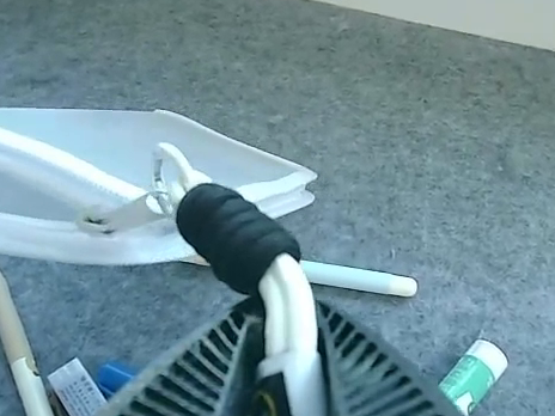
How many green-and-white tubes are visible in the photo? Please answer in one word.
One
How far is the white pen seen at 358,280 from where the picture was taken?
It's roughly 308 mm from the lens.
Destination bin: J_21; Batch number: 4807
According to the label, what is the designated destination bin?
Bin J_21
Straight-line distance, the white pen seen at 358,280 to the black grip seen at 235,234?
Somewhere around 196 mm.
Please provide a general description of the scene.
A pale zippered pouch rests on a grey, felt-like surface, with slender pale sticks and other small items scattered nearby. Ribbed gripper fingers extend into view from the bottom edge. A white, cord-like piece with a ridged wrap rises in front of them.
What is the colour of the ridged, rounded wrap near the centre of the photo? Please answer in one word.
Black
